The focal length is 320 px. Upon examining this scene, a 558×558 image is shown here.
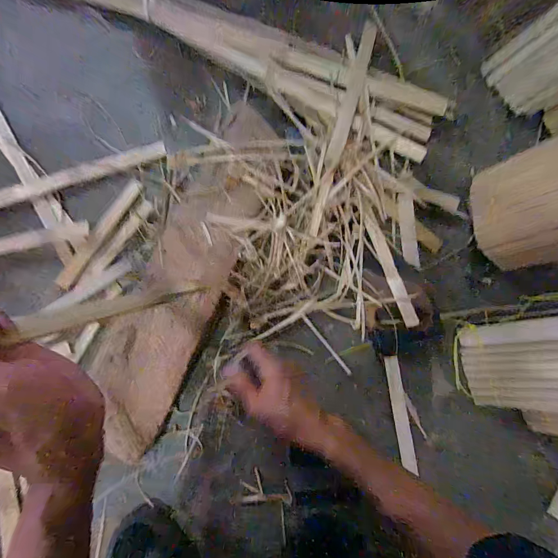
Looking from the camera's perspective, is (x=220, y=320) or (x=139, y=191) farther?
(x=139, y=191)

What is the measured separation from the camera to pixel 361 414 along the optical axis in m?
0.49

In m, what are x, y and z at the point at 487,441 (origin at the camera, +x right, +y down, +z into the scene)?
(0.325, 0.253, 0.494)

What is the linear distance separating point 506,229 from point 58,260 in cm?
70.8

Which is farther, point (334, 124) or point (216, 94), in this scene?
point (216, 94)

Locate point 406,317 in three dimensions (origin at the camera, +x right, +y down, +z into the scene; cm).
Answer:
(19.7, 5.9, 48.8)

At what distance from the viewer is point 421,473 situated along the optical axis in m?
0.48

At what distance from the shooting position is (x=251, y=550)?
1.360 feet

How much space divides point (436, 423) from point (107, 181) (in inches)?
26.01

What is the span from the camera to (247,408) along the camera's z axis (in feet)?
1.60

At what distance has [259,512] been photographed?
1.438 feet

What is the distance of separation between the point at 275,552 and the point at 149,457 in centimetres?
21.1

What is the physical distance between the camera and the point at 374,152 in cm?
50.7

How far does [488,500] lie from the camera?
479mm

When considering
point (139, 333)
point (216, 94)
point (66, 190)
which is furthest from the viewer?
point (216, 94)

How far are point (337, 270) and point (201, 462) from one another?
35.4 cm

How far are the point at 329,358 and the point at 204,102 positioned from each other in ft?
1.64

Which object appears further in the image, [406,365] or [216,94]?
[216,94]

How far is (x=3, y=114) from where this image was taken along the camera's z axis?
1.785 feet

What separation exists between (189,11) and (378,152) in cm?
41.5

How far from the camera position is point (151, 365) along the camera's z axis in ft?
1.51

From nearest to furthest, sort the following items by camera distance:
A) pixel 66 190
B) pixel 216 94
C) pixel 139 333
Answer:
pixel 139 333 < pixel 66 190 < pixel 216 94

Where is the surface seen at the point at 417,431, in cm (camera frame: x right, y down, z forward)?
(21.5, 23.7, 49.4)
